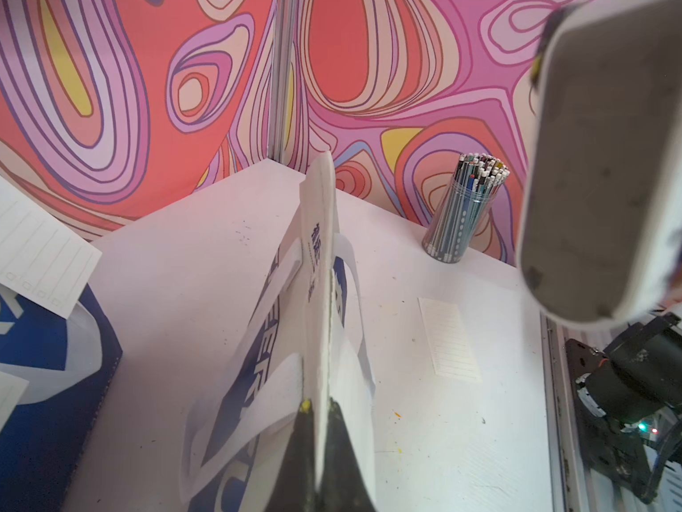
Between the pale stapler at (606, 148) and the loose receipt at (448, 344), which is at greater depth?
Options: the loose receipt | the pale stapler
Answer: the loose receipt
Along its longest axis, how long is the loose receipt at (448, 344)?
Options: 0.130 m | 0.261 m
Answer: 0.130 m
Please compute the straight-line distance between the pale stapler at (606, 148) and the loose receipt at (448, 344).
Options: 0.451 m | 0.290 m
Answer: 0.451 m
